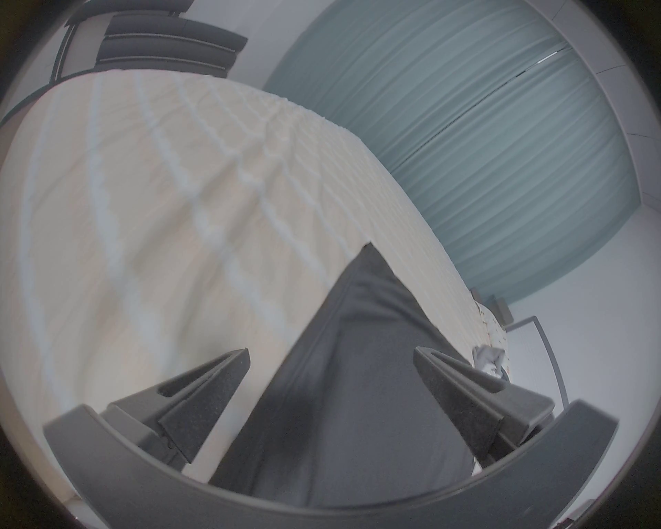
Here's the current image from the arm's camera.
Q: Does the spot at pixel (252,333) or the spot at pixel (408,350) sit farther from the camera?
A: The spot at pixel (408,350).
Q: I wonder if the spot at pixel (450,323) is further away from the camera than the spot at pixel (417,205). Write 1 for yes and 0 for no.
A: 0
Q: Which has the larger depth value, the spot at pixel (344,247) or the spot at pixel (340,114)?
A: The spot at pixel (340,114) is further.
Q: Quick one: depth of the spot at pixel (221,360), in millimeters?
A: 73 millimeters or so.
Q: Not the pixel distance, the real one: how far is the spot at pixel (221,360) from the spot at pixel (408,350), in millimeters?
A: Best guess: 243 millimeters.
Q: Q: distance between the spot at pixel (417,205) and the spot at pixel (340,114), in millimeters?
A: Close to 1020 millimeters.
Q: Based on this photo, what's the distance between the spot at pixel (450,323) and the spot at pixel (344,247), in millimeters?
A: 442 millimeters or so.
